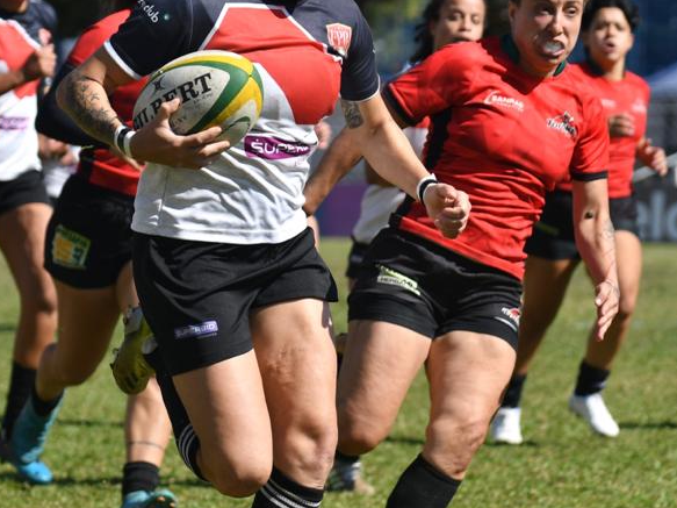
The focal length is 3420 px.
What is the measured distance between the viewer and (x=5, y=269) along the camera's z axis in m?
45.4

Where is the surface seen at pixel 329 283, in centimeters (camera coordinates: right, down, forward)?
(-3, 8, 977)

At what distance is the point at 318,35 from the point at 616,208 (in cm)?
835

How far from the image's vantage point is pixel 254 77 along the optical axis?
8.89 metres

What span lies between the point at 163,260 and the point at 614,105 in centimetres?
890

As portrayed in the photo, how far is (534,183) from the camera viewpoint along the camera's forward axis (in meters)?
12.0

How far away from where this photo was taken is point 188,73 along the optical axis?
28.5 feet

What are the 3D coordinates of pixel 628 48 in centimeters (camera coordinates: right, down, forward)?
(155, -110, 1827)

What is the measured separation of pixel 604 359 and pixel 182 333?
30.1ft

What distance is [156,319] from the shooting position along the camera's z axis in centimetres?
933

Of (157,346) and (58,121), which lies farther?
(58,121)

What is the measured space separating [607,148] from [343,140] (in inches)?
65.9

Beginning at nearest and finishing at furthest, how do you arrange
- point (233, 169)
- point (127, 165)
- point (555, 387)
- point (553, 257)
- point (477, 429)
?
1. point (233, 169)
2. point (477, 429)
3. point (127, 165)
4. point (553, 257)
5. point (555, 387)

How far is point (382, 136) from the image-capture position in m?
10.4

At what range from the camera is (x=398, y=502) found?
11.0 m

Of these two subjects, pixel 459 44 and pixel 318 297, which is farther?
pixel 459 44

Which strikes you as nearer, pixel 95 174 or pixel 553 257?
pixel 95 174

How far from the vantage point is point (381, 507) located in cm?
1438

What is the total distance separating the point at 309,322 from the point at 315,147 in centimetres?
53

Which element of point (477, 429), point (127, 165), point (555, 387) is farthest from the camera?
point (555, 387)

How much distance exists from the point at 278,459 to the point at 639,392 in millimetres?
12564

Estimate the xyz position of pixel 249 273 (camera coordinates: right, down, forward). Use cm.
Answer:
(-24, 5, 930)

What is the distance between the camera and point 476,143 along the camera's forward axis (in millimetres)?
11872
